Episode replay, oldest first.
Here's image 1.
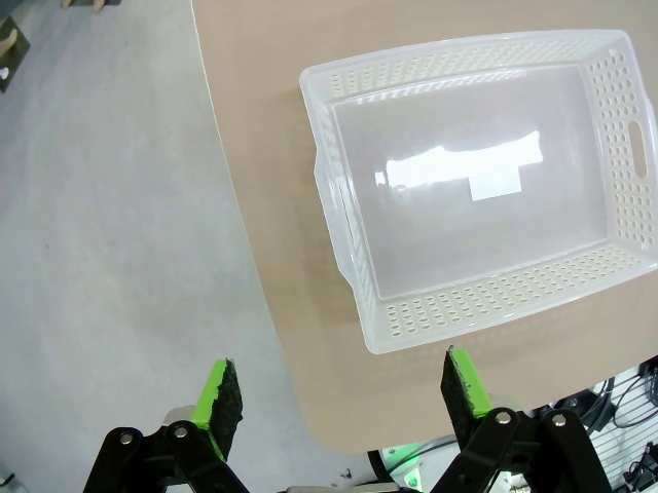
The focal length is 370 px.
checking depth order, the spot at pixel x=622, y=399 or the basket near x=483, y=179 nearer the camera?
The basket near x=483, y=179
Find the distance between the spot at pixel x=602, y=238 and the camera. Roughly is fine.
31 centimetres
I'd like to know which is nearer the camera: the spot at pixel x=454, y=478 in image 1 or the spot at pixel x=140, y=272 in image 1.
The spot at pixel x=454, y=478 in image 1
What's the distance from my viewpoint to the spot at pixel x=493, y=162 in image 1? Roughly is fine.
31 centimetres
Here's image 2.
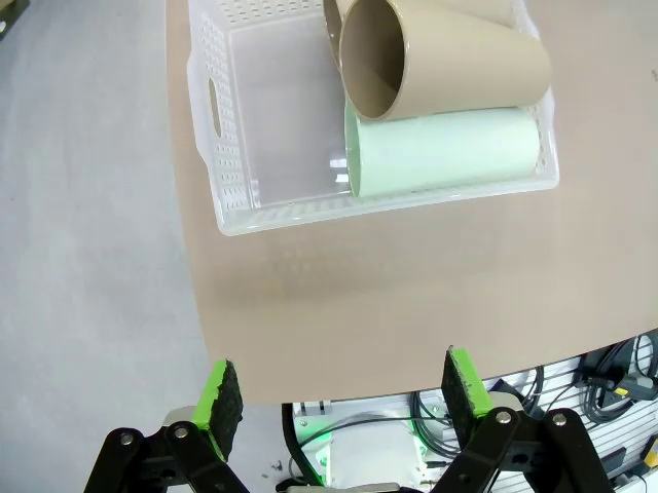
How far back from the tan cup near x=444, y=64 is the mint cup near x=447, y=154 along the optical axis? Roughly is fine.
8 centimetres
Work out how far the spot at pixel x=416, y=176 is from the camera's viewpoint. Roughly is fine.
27 centimetres
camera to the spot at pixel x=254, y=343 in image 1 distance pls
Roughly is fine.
130 centimetres
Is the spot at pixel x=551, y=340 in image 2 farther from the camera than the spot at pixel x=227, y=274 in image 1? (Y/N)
N
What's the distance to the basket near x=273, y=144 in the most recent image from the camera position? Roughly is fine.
34 centimetres
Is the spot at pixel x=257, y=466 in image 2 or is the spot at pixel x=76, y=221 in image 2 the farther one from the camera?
The spot at pixel x=257, y=466 in image 2
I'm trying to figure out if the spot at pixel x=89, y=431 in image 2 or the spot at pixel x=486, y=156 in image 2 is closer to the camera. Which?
The spot at pixel x=486, y=156 in image 2
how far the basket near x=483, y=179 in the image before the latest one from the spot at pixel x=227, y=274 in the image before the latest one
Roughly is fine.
107 centimetres
